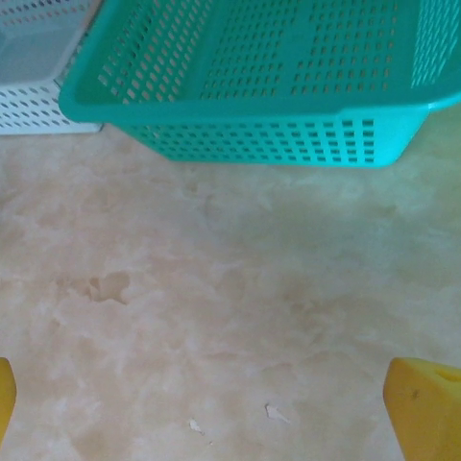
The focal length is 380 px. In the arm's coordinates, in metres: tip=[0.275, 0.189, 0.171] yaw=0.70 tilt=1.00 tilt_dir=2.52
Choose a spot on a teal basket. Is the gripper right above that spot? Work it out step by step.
Teal basket: pixel (275, 77)
Going straight down, the gripper lands at: (297, 414)
Error right in the image ≈ 0.018 m (measured in the arm's xy plane; from this camera angle, the point appears left of the landing spot)
Error up in the image ≈ 0.276 m
Image right, in the arm's axes = (cos(yaw), sin(yaw)) = (cos(0.70), sin(0.70)) = (0.765, 0.644)
Image up, in the arm's axes = (-sin(yaw), cos(yaw)) = (-0.644, 0.765)
Move = error right · image right + error up · image up = 0.018 · (0.765, 0.644) + 0.276 · (-0.644, 0.765) = (-0.164, 0.223) m
Target = tip + move = (0.275, 0.189) + (-0.164, 0.223) = (0.111, 0.412) m
Length of the move = √((-0.164)² + 0.223²) = 0.277 m
Lined up (within 0.02 m)? 0.277 ≥ 0.02, so no
